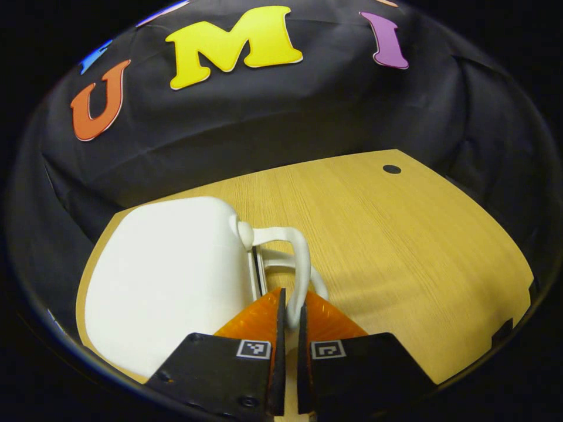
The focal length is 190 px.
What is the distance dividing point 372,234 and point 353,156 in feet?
1.137

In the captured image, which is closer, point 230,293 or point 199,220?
point 230,293

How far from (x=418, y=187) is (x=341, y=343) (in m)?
0.484

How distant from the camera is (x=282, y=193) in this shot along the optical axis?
0.447m

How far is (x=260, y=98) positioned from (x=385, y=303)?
0.537 metres

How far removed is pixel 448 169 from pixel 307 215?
29.82 inches

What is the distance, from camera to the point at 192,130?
15.95 inches

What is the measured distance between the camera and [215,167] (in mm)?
497

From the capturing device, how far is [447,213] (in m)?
0.304

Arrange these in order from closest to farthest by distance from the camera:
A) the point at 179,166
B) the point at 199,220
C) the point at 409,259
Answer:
the point at 199,220 < the point at 409,259 < the point at 179,166

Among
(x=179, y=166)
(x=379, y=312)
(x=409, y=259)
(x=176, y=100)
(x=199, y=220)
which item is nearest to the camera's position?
(x=199, y=220)

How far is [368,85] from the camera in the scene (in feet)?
1.198

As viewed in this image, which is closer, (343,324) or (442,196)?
(343,324)

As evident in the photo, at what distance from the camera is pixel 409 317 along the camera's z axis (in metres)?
0.176

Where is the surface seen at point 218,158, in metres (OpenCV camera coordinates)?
(-0.177, -0.165, 0.478)

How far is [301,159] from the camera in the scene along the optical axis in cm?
52.7

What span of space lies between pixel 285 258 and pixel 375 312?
15.9 cm

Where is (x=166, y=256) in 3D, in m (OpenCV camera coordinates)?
(-0.102, 0.045, 0.138)

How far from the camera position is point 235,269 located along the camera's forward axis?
14.3cm

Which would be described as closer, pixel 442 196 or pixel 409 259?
pixel 409 259

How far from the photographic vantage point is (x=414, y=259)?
9.76 inches

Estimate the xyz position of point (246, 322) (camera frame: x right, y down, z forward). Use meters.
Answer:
(-0.022, 0.074, 0.091)

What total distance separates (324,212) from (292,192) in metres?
0.106
